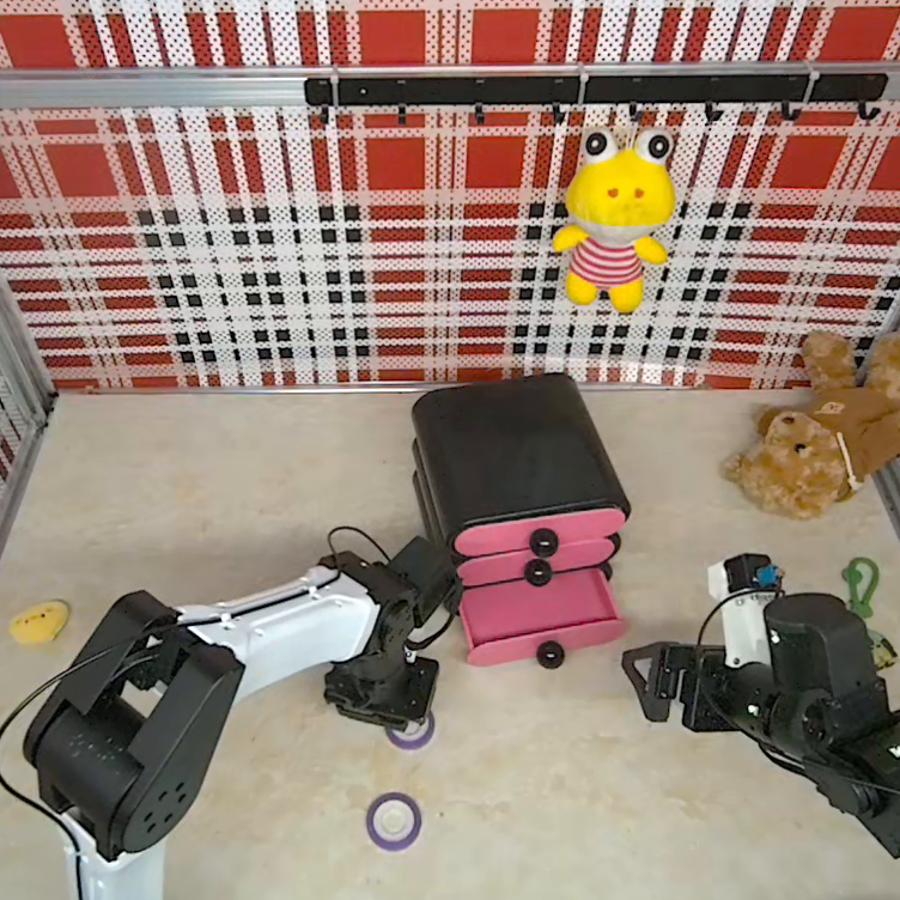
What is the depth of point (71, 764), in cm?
50.9
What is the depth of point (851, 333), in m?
1.201
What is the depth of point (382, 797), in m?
0.879
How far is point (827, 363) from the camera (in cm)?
117.8
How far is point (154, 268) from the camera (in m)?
1.139
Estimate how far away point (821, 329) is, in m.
1.201
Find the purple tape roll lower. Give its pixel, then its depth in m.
(394, 819), 0.866 m
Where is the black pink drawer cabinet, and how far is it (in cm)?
(523, 493), 92.4 cm
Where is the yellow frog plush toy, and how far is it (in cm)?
(618, 202), 93.7 cm
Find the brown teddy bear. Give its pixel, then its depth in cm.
(798, 461), 104.4 cm
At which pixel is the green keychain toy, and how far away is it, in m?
(862, 573), 1.046 m
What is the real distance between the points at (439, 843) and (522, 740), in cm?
13.7
